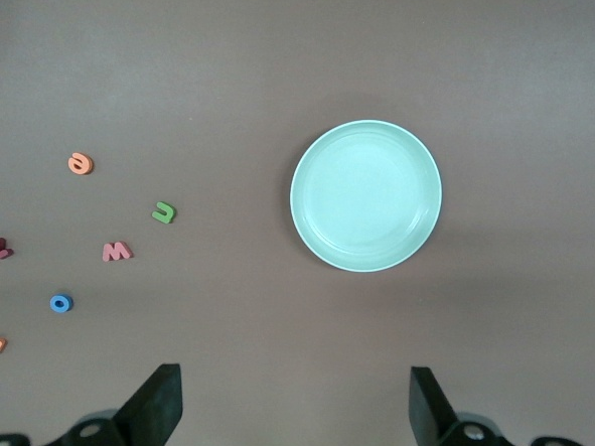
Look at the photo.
pointing at the green plate at pixel (x=365, y=195): required horizontal and vertical move
right by 0.070 m / up by 0.069 m

How far forward of the tool tip is the green plate at pixel (x=365, y=195), along the tool axis?
~0.371 m

